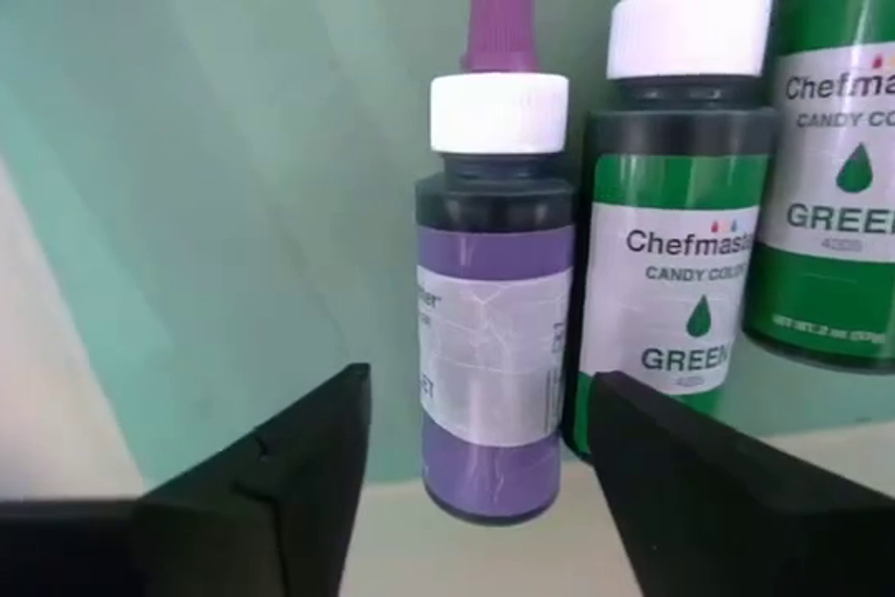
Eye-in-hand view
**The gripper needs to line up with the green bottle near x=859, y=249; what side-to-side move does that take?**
right 7.0 cm

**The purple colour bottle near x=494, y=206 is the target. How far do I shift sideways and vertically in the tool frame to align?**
right 0.2 cm, up 3.5 cm

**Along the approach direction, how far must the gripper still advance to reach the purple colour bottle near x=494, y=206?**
about 0.8 cm

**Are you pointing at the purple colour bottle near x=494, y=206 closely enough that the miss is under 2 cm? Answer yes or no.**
no

